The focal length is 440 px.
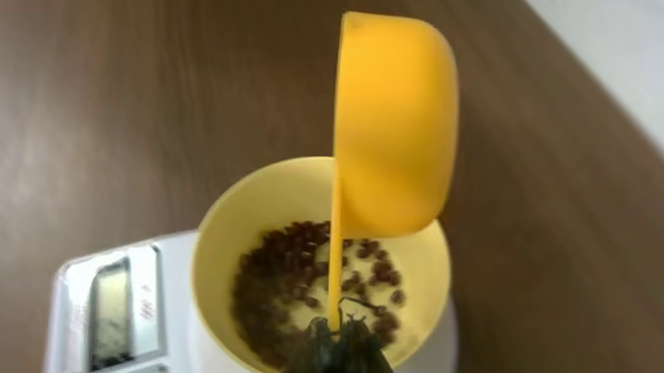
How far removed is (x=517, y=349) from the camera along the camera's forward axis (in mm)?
268

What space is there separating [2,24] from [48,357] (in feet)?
1.18

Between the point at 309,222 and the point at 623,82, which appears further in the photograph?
the point at 623,82

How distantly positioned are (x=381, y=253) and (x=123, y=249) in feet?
0.53

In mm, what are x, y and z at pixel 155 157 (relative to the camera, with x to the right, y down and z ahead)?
(-139, -23, 344)

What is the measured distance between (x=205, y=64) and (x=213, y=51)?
22 millimetres

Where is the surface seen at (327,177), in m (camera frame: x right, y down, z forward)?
(-0.002, -0.005, 0.244)

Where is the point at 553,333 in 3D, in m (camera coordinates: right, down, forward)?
(0.143, 0.095, 0.276)

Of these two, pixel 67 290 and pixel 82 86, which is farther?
pixel 82 86

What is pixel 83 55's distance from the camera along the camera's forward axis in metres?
0.41

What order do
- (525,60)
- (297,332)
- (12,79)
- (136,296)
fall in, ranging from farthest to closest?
1. (525,60)
2. (12,79)
3. (136,296)
4. (297,332)

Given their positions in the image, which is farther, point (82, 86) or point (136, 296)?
point (82, 86)

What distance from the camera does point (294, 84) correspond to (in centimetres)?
40.7

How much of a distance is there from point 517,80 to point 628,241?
189 millimetres

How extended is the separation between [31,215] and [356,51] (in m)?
0.30

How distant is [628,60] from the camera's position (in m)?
0.40

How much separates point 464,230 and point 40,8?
47.9cm

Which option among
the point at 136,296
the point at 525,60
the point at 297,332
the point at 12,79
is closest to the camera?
the point at 297,332

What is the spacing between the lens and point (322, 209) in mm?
259

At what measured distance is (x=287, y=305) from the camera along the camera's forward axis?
0.23 m

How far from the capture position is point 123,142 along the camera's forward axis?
0.35 meters

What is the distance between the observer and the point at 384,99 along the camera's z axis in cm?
10.3

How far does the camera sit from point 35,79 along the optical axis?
390mm
